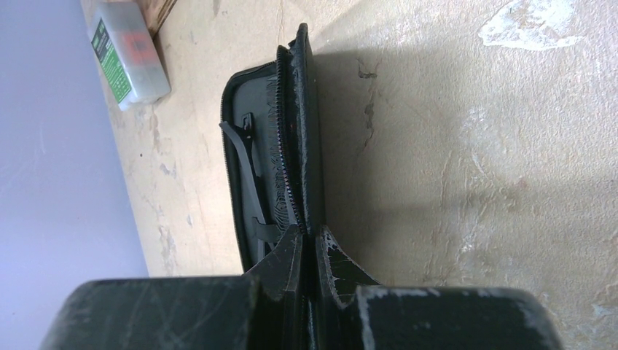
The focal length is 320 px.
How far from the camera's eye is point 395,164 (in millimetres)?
173

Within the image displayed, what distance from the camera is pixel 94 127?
676 millimetres

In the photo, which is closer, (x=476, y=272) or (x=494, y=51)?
(x=494, y=51)

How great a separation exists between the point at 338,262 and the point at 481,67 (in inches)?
4.04

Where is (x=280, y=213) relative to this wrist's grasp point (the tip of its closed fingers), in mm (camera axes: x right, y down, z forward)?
(-24, -1, 88)

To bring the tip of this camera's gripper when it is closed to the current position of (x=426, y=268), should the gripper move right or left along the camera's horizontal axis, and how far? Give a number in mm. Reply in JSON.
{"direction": "right", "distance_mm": 62}

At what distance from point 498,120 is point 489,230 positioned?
4.9 centimetres

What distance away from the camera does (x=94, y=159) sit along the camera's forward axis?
2.197ft

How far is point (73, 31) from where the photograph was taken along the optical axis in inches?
26.64

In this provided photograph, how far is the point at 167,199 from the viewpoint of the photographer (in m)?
0.483

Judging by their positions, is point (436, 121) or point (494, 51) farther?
point (436, 121)

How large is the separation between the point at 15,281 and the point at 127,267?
17.8 cm

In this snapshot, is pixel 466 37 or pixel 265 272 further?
pixel 466 37

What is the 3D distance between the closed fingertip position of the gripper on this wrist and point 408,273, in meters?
0.070

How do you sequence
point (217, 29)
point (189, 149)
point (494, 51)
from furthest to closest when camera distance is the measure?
1. point (189, 149)
2. point (217, 29)
3. point (494, 51)

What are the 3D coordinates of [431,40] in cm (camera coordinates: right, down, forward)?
(5.4, -6.4, 14.5)

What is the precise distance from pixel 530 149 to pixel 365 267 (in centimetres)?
11.8

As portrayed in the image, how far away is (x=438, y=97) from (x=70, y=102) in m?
0.774

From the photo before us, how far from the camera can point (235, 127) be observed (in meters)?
0.242

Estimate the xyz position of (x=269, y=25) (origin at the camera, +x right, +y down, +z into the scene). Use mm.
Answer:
(-33, -111, 227)

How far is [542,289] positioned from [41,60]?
873mm

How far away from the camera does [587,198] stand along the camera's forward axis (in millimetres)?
115

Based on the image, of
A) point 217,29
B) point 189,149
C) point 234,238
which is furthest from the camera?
point 189,149

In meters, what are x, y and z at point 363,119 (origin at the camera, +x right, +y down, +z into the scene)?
(0.028, -0.034, 0.182)

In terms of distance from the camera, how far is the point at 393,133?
0.557 ft

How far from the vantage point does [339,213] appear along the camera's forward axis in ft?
0.695

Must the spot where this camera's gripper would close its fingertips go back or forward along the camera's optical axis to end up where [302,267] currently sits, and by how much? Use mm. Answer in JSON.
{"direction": "back", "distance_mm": 57}
